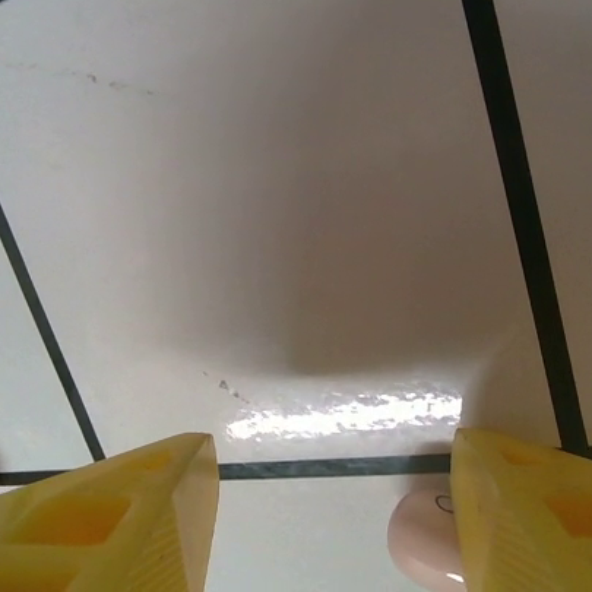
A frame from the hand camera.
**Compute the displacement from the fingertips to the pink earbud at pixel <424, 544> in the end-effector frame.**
16 mm to the right, 17 mm down, 3 mm back

